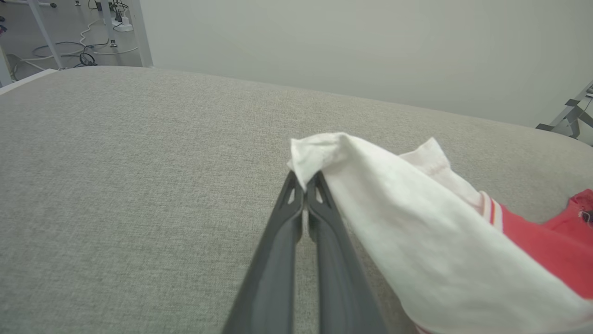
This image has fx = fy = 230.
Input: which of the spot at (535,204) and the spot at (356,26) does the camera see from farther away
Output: spot at (356,26)
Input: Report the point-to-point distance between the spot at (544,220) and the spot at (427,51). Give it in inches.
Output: 17.9
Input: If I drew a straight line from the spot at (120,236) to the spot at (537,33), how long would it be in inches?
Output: 32.9
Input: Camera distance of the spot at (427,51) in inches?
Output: 20.9
